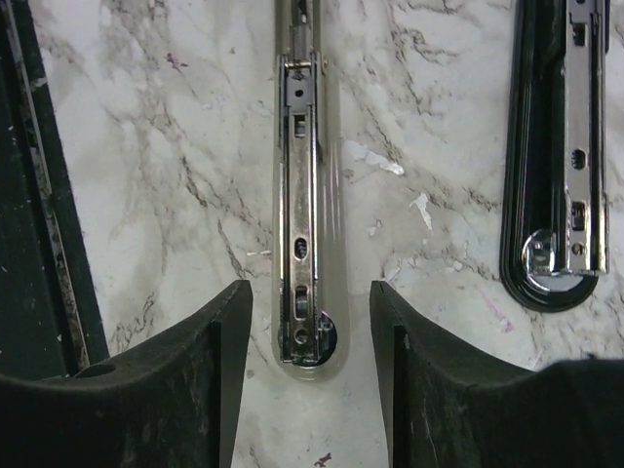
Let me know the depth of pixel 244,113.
225 millimeters

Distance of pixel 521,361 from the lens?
189 millimeters

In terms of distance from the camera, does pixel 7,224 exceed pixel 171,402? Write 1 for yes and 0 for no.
1

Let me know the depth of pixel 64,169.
240 millimeters

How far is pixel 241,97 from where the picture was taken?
226 millimeters

